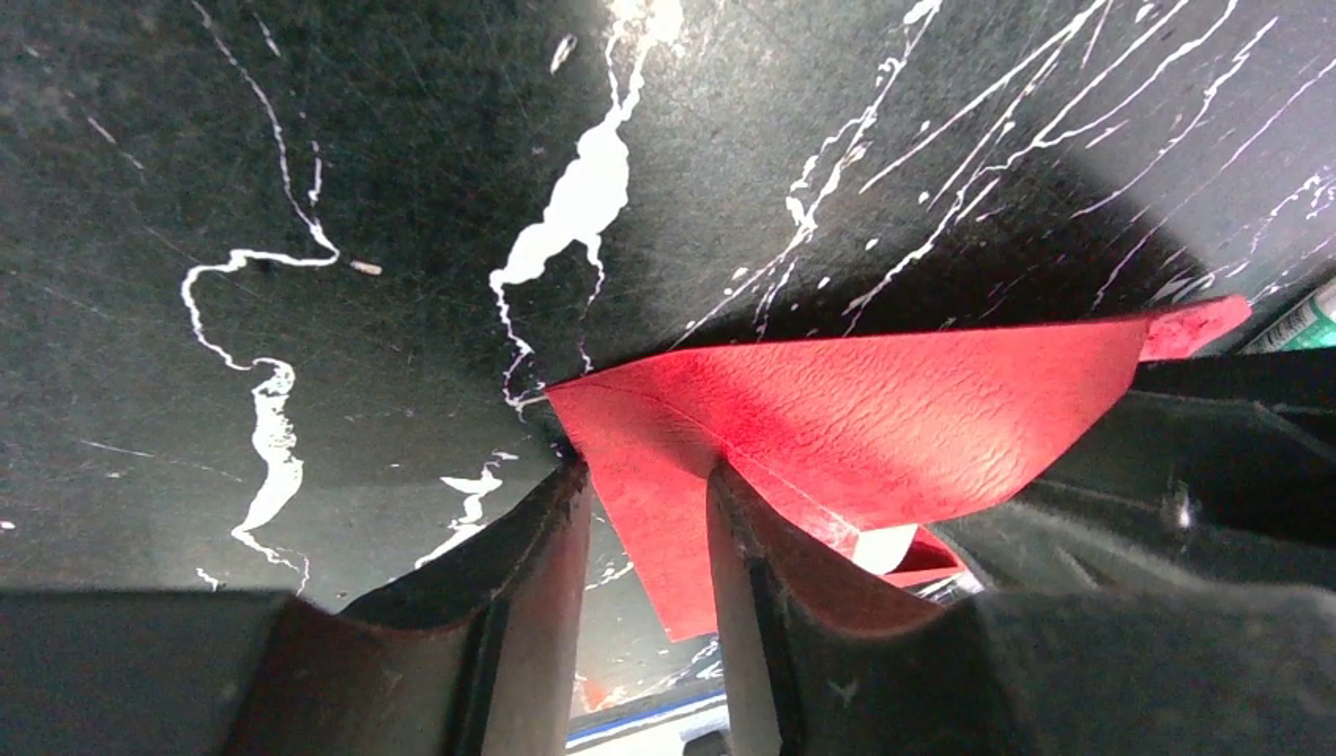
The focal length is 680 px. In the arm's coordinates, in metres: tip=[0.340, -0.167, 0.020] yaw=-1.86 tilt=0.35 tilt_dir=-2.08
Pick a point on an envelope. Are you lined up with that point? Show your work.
Envelope: at (883, 418)
Where the gripper would land: (643, 460)
Error right in the image ≈ 0.054 m
Error up in the image ≈ 0.002 m
Image right, in the arm's axes = (cos(yaw), sin(yaw)) = (cos(-1.86), sin(-1.86)) = (-0.285, -0.958)
Image up, in the arm's axes = (-sin(yaw), cos(yaw)) = (0.958, -0.285)
Move = error right · image right + error up · image up = 0.054 · (-0.285, -0.958) + 0.002 · (0.958, -0.285) = (-0.013, -0.052) m
Target = tip + move = (0.340, -0.167) + (-0.013, -0.052) = (0.327, -0.219) m
Length of the move = √((-0.013)² + (-0.052)²) = 0.054 m
Lined up (within 0.02 m)? 0.054 ≥ 0.02, so no
